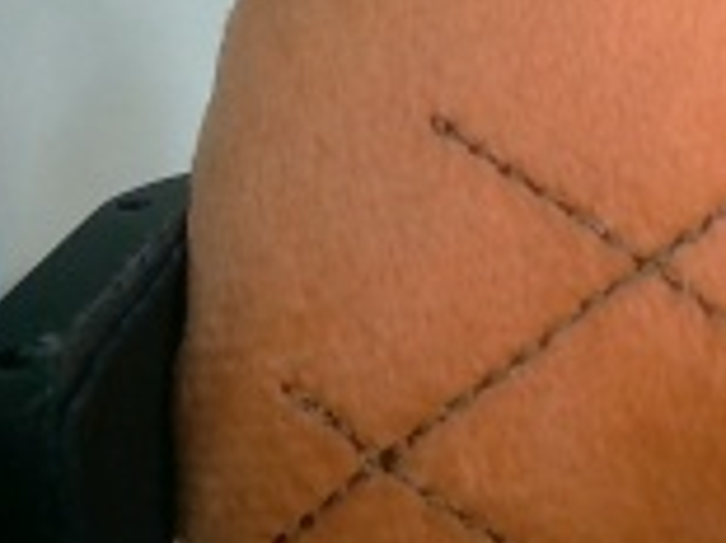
Q1. How far is the orange plush toy at pixel (x=625, y=311) from where the picture was taken? (Unit: centimeters)
A1. 6.6 cm

Q2. Need depth of the spot at (x=245, y=447) from the camera. (Unit: centimeters)
A2. 7.4 cm

Q3. What's the distance to the spot at (x=189, y=250) from the camera position? (Unit: centimeters)
A3. 8.3 cm

Q4. Depth of the spot at (x=597, y=53) from the viewer? (Unit: centimeters)
A4. 6.7 cm

Q5. The spot at (x=381, y=16) — depth? (Unit: centimeters)
A5. 7.3 cm

Q6. The spot at (x=592, y=423) is how far from the camera? (Unit: centimeters)
A6. 6.7 cm

